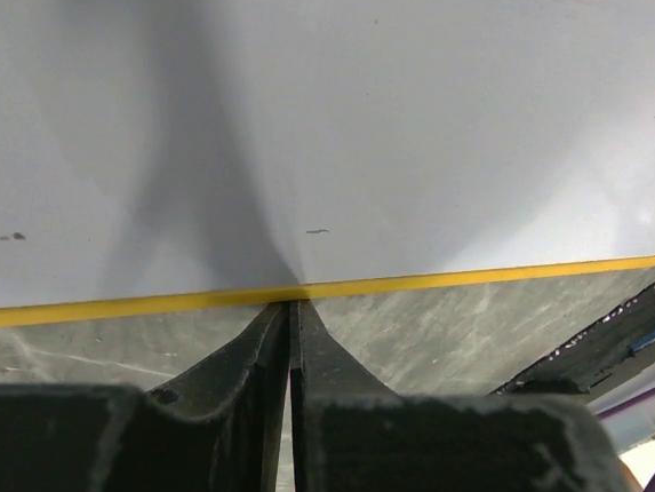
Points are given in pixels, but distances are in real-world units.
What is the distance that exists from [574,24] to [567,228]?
82mm

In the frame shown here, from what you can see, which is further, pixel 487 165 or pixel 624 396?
pixel 624 396

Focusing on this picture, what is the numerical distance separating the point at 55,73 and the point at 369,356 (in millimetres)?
153

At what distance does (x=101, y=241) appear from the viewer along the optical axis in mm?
109

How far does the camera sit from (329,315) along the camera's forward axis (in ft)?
0.535

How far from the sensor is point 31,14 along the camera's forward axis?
0.070 meters

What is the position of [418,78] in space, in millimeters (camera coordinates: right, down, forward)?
(18, -34, 99)

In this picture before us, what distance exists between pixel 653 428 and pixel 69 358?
2.210 ft

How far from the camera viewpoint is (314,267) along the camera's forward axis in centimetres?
13.9

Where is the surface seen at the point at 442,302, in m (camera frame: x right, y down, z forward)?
(0.042, 0.021, 0.182)

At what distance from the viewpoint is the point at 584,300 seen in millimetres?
223

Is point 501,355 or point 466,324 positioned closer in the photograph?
point 466,324

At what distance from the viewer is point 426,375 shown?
235 mm

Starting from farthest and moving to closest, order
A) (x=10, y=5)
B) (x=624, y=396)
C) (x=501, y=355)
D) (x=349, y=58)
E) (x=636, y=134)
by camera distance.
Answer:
(x=624, y=396) → (x=501, y=355) → (x=636, y=134) → (x=349, y=58) → (x=10, y=5)

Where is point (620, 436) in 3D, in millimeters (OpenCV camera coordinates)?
(330, 215, 569)

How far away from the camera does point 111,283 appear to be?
118mm

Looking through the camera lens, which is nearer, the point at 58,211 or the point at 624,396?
the point at 58,211

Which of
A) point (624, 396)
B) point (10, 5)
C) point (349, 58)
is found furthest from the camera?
point (624, 396)

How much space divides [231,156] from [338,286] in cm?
6.3

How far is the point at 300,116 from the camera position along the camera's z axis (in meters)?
0.098

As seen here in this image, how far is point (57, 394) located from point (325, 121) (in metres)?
0.078

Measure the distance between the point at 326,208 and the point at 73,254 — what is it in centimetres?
5.9

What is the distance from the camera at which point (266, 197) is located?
11.3 centimetres
